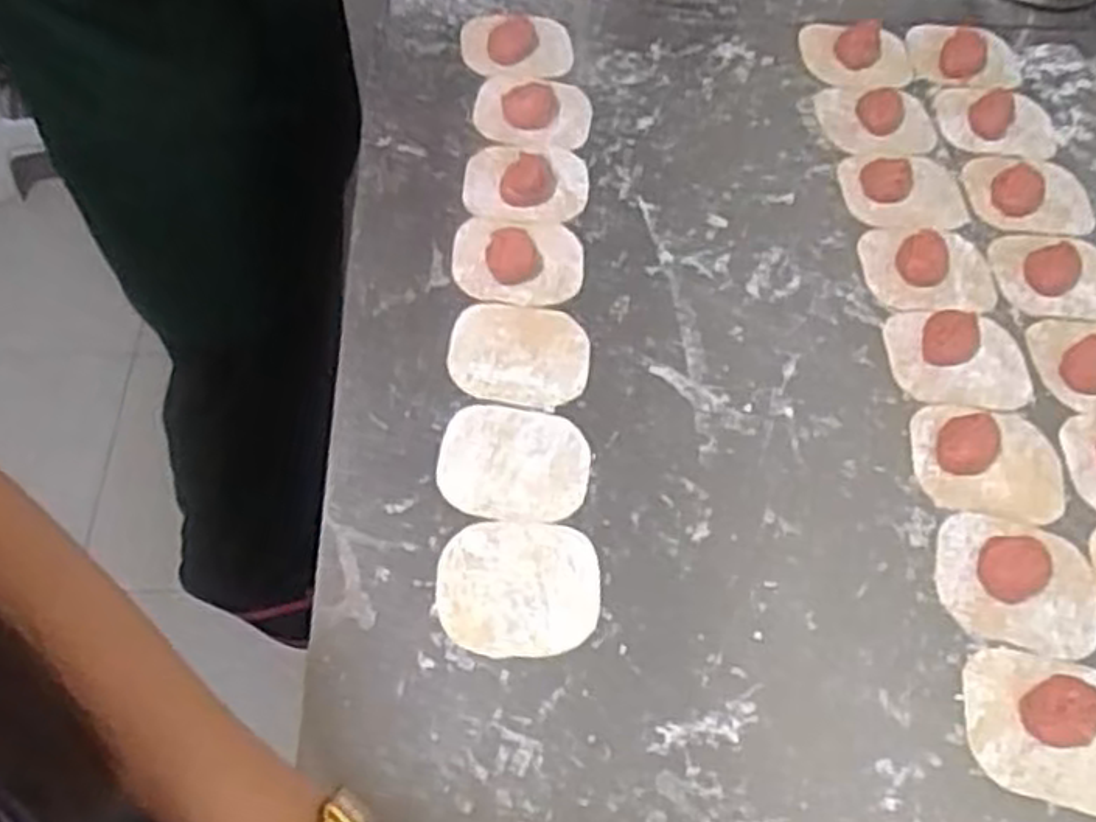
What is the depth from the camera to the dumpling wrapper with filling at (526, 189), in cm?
71.8
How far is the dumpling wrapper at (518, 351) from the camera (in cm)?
63.6
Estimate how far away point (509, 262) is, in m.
0.671
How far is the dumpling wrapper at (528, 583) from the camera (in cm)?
54.1
